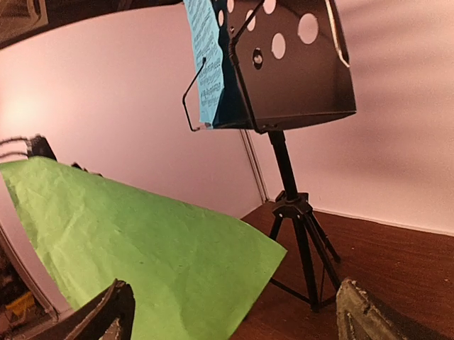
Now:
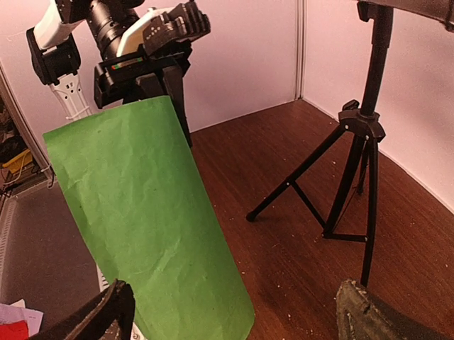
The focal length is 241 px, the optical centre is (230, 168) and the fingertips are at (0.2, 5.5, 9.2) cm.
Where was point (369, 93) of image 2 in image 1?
[285, 181]
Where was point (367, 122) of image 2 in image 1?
[293, 204]
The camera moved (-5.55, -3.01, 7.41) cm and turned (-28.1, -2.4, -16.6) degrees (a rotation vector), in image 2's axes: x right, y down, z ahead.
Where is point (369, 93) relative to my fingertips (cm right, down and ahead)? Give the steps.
Match in image 1: (285, 181)
Lens distortion: too large to triangulate
Depth ≈ 24.7 cm
Right of the camera ≈ 16.7 cm
Down from the camera ≈ -9.1 cm
From the fingertips = (right, down, depth) - fingertips = (16.7, -9.1, 24.7) - (0.2, 5.5, 9.2) = (16.5, -14.6, 15.5) cm
Is that point where the fingertips would close? no
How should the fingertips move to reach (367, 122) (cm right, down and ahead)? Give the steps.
Match in image 1: (293, 204)
Lens distortion: too large to triangulate
Depth ≈ 26.3 cm
Right of the camera ≈ 17.0 cm
Down from the camera ≈ -5.8 cm
From the fingertips = (right, down, depth) - fingertips = (17.0, -5.8, 26.3) - (0.2, 5.5, 9.2) = (16.8, -11.3, 17.1) cm
Is that point where the fingertips would close? no
